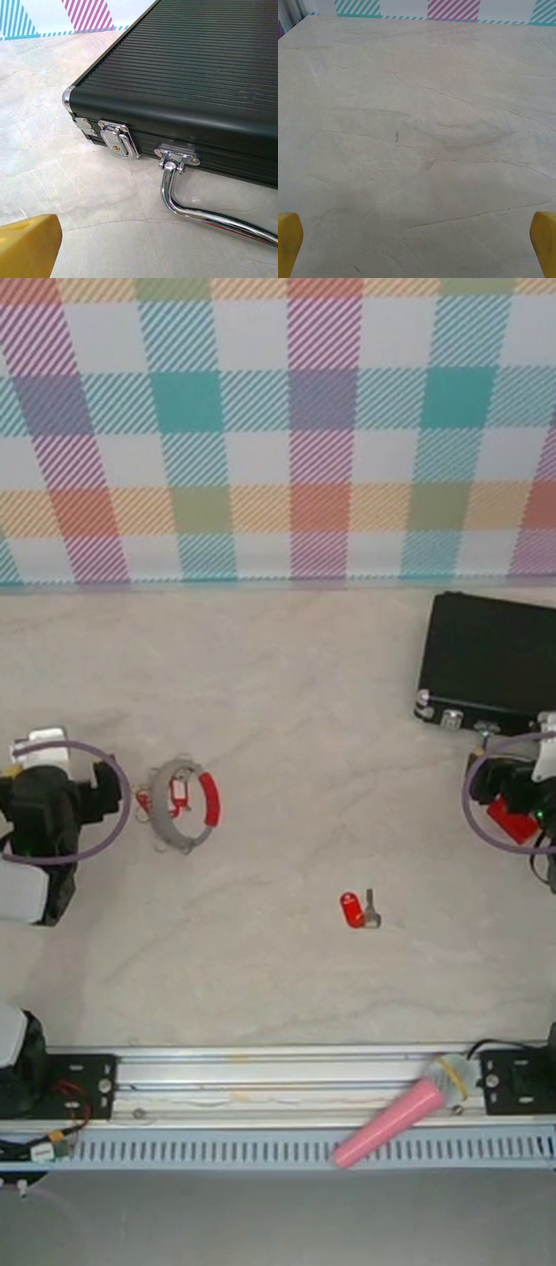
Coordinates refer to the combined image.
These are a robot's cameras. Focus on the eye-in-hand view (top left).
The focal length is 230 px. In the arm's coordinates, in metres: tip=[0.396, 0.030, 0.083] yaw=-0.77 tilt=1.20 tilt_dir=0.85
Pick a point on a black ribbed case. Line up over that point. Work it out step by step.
Black ribbed case: at (230, 75)
Spot straight below the gripper: (188, 269)
Offset right in the image ≈ 0.043 m
Offset up in the image ≈ 0.106 m
Image right, in the arm's axes = (cos(yaw), sin(yaw)) = (cos(-0.77), sin(-0.77)) = (0.718, -0.696)
Image up, in the arm's axes = (-sin(yaw), cos(yaw)) = (0.696, 0.718)
Move = offset right × image right + offset up × image up = 0.043 × (0.718, -0.696) + 0.106 × (0.696, 0.718) = (0.105, 0.046) m
Target = tip + move = (0.396, 0.030) + (0.105, 0.046) = (0.501, 0.076) m
Distance to move = √(0.105² + 0.046²) = 0.115 m
Lined up before moving (within 0.02 m)? 0.115 ≥ 0.02, so no
